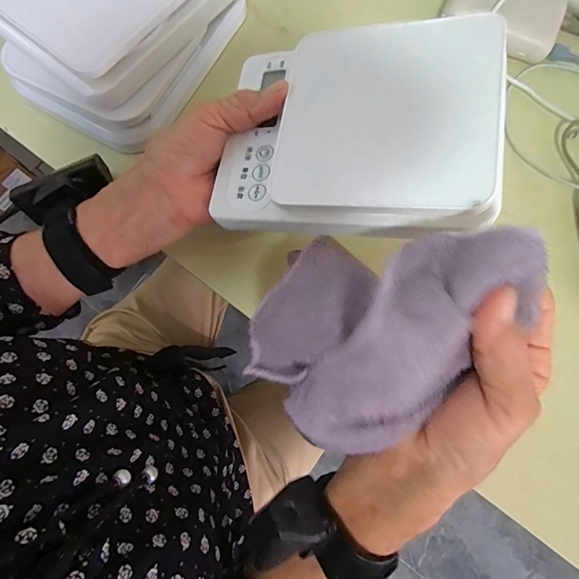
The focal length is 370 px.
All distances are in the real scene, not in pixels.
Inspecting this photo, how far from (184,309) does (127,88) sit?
357 millimetres

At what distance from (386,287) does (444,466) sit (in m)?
0.096

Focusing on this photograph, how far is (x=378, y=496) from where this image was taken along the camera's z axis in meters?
0.217

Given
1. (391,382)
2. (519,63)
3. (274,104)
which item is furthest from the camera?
(519,63)

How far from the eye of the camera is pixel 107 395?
0.861 ft

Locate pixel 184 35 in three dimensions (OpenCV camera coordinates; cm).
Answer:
(-8.6, -20.9, 30.8)

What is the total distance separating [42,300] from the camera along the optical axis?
285 millimetres

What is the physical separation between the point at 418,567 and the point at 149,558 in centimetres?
96.7

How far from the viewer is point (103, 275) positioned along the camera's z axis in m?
0.289

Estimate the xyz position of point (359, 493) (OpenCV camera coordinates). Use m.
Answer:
(0.042, 0.123, 0.226)

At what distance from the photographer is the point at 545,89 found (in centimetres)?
35.3

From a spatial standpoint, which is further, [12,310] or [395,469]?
[12,310]

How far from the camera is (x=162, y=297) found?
0.590 meters

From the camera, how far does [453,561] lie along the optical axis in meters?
0.921

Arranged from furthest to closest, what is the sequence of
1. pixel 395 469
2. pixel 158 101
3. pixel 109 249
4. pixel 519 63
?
pixel 519 63 > pixel 158 101 > pixel 109 249 > pixel 395 469

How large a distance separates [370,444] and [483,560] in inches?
40.03

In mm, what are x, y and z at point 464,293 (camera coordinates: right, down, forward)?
(79, 2, 168)

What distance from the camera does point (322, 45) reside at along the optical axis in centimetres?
23.8

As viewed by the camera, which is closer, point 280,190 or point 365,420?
point 365,420

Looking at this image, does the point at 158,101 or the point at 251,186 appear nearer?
the point at 251,186

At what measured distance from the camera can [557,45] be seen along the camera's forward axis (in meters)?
0.349

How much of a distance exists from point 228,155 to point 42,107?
20.0 cm

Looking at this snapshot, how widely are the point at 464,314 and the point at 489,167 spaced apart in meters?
0.081
